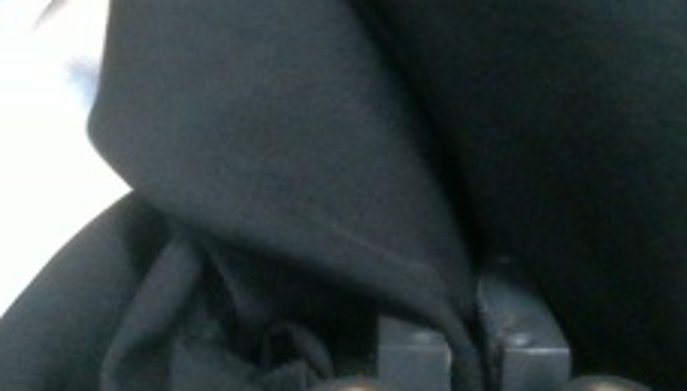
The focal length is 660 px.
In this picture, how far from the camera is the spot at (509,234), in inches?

3.6 inches

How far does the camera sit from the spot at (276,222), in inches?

3.7 inches

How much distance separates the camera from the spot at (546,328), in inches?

3.1 inches

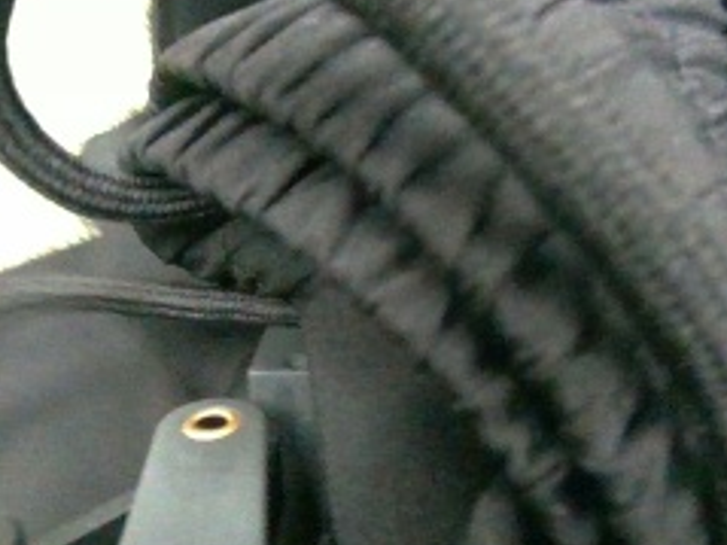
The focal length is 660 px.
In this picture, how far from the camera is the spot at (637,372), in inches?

2.2 inches

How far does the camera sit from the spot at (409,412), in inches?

2.7 inches

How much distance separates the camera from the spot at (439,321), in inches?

2.4 inches

